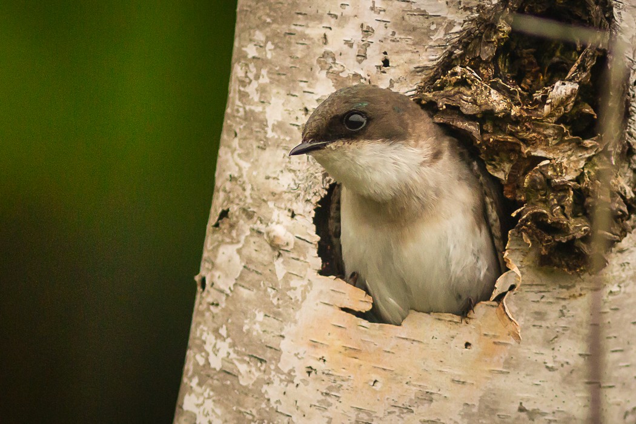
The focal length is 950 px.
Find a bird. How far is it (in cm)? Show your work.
Location: (404, 204)
Opposite edges: (344, 88), (461, 315)
Size in the image = √((461 − 344)² + (315 − 88)²) = 255 px
Actual size ≈ 6.1 cm
Depth = focal length × actual size / size in the image = 950 × 6.1 / 255 = 22.7 cm
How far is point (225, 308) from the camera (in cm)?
22.1
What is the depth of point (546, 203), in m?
0.199
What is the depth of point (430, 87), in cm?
20.9
